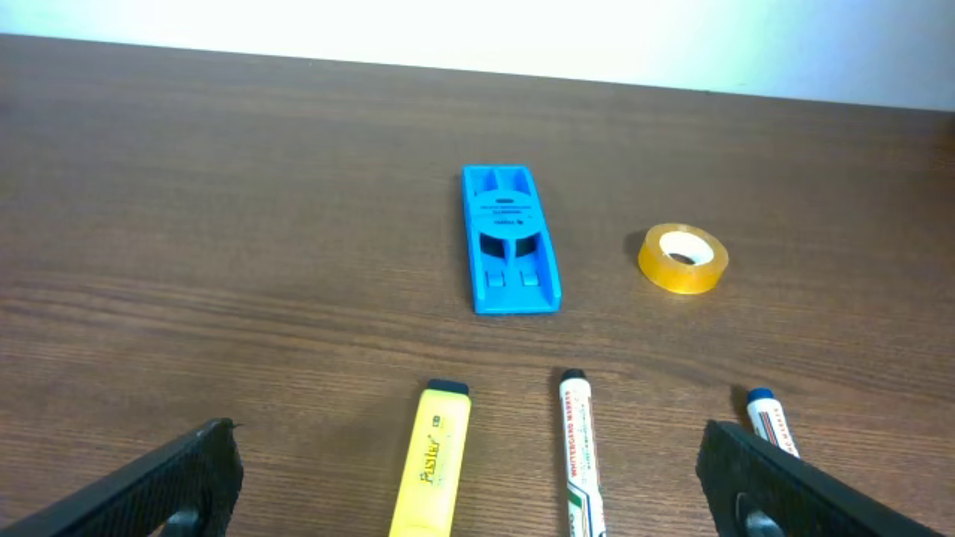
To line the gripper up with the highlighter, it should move 0.8 inches left and 4.1 inches down.
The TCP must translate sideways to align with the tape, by 5.8 inches right.
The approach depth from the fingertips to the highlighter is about 3.4 inches.
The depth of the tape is 13.3 inches.
